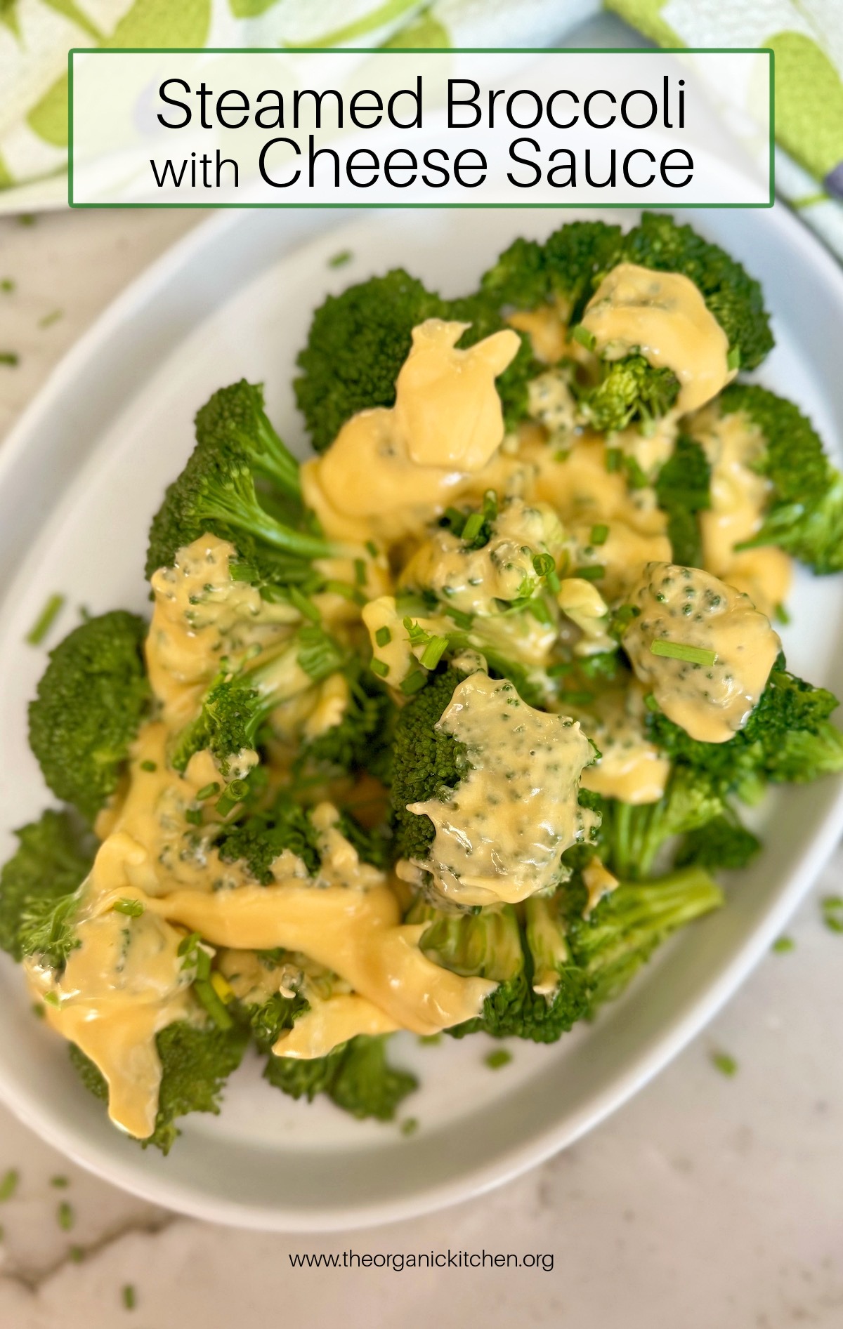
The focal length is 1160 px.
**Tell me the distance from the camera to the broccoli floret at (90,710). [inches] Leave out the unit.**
10.7

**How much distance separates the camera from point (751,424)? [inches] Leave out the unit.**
10.9

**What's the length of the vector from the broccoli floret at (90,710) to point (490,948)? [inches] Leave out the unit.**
4.3

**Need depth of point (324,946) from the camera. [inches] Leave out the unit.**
10.3

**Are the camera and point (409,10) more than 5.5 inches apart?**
Yes.

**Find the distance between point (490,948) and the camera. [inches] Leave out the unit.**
10.2

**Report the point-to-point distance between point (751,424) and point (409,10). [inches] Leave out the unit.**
5.3

